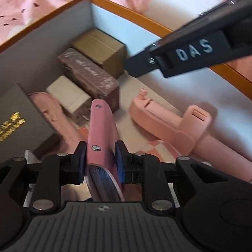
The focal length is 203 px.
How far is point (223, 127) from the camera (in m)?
0.196
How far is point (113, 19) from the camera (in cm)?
23.5
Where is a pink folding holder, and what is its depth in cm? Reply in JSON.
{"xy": [177, 131], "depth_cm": 20.6}
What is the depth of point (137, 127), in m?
0.247
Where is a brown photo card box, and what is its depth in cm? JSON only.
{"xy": [91, 77], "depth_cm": 23.3}
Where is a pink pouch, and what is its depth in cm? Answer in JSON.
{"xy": [47, 107], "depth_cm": 24.0}
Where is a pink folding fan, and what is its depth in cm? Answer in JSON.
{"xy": [100, 125], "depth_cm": 14.0}
